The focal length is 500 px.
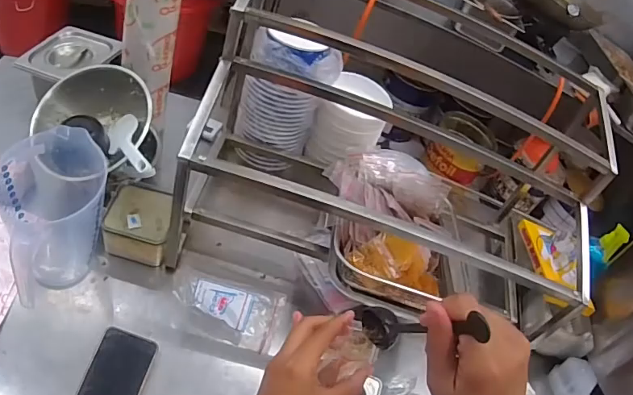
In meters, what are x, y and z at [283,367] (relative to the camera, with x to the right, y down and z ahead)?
(-0.027, 0.144, 0.403)

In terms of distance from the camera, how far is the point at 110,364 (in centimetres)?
55.5

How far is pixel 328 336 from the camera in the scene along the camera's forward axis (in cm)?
42.8

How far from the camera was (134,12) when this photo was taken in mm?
685

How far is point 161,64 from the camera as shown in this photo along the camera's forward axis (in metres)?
0.765

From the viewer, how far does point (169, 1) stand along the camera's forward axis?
2.244 ft

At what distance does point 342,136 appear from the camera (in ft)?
2.764

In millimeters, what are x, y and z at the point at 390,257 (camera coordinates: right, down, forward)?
(104, 82, 687)

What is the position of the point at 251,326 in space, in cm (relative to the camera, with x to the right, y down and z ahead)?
(-9.0, 17.8, 66.3)

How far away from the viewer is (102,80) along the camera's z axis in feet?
2.438

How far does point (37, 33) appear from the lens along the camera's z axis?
201.1cm

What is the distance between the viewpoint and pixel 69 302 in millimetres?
616
